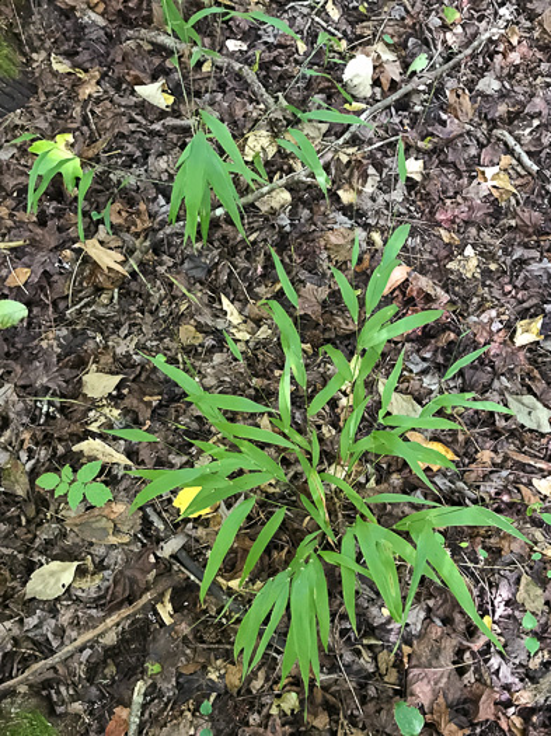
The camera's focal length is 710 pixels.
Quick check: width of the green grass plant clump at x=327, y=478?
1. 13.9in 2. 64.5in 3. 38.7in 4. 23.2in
4
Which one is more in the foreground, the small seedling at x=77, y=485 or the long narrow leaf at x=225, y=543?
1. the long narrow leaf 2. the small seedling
1
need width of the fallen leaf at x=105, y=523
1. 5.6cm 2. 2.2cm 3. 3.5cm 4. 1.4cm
1
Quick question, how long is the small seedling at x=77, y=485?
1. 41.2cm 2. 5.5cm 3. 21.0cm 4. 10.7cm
4
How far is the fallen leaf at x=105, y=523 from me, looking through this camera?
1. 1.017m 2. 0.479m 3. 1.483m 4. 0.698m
1
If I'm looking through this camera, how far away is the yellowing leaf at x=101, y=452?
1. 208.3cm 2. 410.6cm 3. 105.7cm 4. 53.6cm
3
